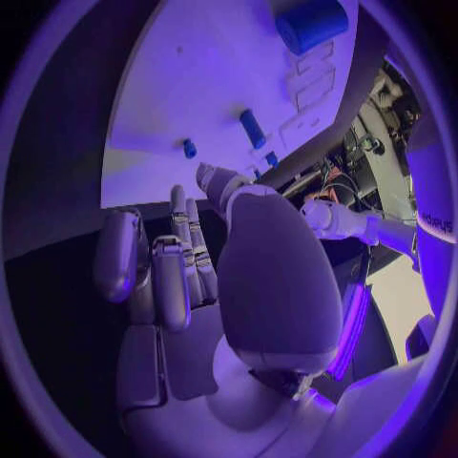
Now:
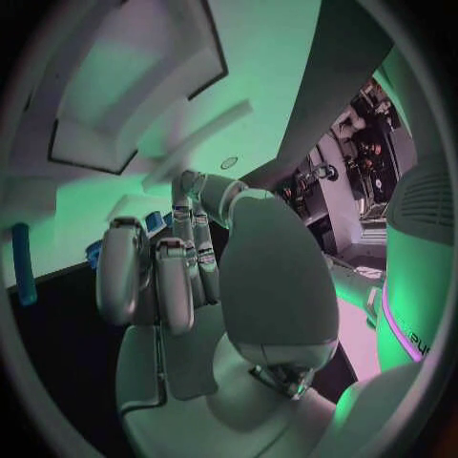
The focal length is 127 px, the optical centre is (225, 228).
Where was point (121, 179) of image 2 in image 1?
[279, 121]
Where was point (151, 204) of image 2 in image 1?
[275, 145]
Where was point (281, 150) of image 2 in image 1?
[335, 118]
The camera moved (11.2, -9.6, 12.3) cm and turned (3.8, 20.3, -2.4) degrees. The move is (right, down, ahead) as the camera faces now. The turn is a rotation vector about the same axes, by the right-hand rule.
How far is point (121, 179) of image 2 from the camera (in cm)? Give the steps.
Match in image 1: (279, 121)
Lens distortion: too large to triangulate
Depth by eye ≈ 7.9 cm
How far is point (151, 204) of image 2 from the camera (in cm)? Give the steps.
Match in image 1: (275, 145)
Lens distortion: too large to triangulate
Depth by eye ≈ 14.0 cm
